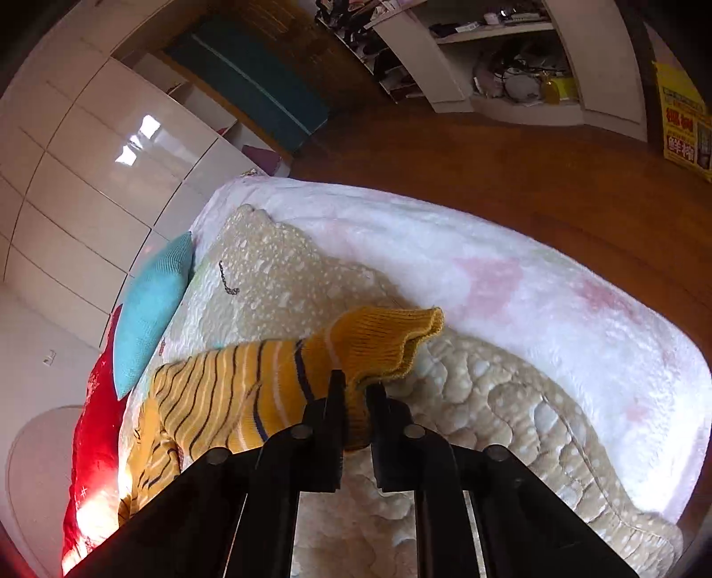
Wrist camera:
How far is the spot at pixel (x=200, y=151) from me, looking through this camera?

Depth: 61 inches.

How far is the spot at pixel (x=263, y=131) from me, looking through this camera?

Depth: 87 inches.

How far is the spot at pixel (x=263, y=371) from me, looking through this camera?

Depth: 8 inches.

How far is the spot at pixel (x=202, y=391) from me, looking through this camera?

Depth: 10 inches.

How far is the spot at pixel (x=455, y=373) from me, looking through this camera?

Depth: 5 inches.

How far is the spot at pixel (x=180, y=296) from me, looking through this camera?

Depth: 21 inches.

